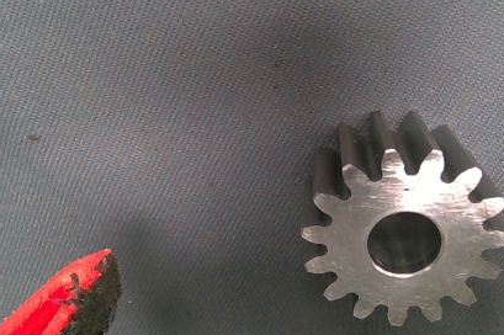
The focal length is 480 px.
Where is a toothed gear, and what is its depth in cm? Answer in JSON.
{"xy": [388, 181], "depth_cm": 8.7}
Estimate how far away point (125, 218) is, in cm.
12.5
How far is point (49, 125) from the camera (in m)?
0.117
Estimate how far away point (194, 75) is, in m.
0.110
